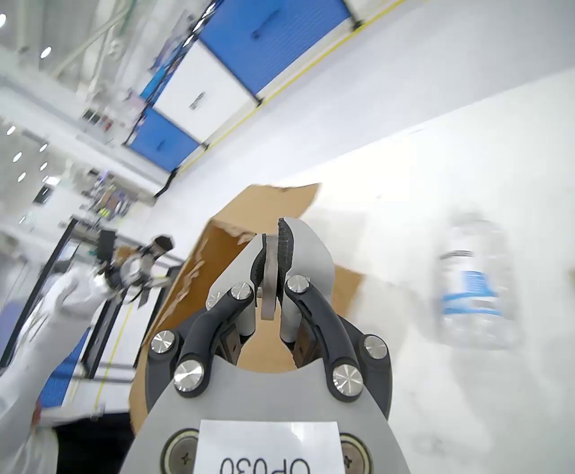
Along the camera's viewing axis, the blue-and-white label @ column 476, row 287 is 214 millimetres out.
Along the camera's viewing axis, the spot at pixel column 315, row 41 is 2263 millimetres out.
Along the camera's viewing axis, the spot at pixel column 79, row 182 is 4454 millimetres out.
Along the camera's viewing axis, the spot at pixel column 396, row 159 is 410 millimetres out.
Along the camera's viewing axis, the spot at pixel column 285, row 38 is 2295 millimetres out.
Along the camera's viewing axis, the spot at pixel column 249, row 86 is 2882 millimetres out.
